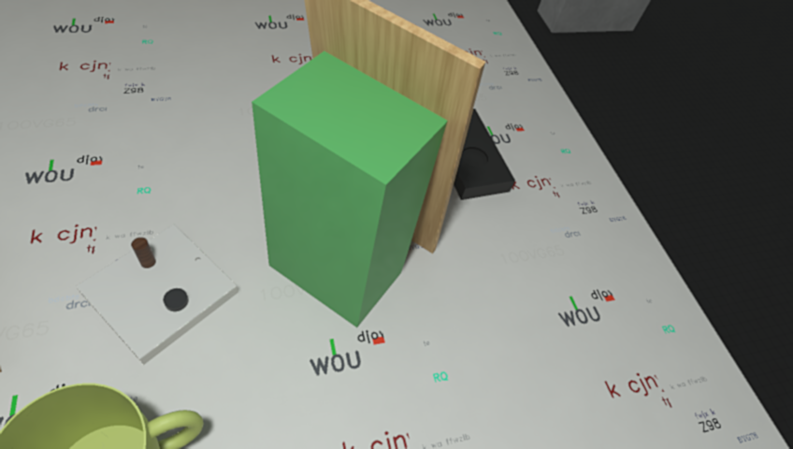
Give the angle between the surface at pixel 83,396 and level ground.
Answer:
88 deg
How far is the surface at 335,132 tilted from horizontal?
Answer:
0 deg
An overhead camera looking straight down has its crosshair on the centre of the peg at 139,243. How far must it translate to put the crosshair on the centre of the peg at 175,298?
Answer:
5 centimeters
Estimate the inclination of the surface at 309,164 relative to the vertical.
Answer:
0 deg
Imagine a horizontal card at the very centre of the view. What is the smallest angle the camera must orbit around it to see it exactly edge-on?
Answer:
53 deg
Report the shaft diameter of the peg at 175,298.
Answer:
2 centimeters
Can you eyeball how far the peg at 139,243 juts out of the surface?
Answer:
3 centimeters
